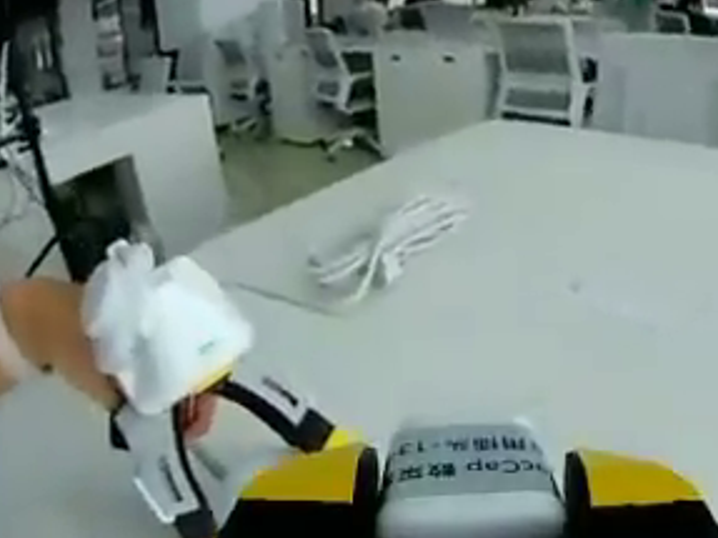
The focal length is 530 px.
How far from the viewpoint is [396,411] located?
15.88 inches

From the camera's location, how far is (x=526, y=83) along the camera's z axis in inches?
93.50

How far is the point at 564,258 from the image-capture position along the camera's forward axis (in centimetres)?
55.9

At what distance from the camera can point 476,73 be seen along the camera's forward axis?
8.443ft

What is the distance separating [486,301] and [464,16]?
3943mm

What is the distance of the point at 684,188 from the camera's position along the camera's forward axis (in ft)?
2.193

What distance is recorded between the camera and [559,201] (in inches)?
27.47

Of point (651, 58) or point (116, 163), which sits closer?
point (651, 58)

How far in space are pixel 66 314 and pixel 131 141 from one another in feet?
6.134

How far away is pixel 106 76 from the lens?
17.311 feet

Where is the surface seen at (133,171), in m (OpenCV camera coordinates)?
(-0.925, -0.367, 1.983)

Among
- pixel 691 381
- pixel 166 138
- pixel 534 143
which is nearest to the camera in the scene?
pixel 691 381

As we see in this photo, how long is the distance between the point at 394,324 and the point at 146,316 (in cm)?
30.8

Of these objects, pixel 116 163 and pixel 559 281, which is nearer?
pixel 559 281

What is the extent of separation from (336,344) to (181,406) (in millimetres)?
217

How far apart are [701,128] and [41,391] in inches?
50.73

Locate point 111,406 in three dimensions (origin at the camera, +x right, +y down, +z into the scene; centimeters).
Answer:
(-14.2, 7.7, 26.8)

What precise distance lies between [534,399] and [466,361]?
0.074 metres

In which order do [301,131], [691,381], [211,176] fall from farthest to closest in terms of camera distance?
1. [301,131]
2. [211,176]
3. [691,381]

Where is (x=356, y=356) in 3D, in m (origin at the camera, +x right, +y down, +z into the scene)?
(-0.004, 0.078, 0.472)

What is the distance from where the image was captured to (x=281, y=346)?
19.80 inches

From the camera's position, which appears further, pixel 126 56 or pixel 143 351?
pixel 126 56

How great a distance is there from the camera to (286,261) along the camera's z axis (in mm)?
660
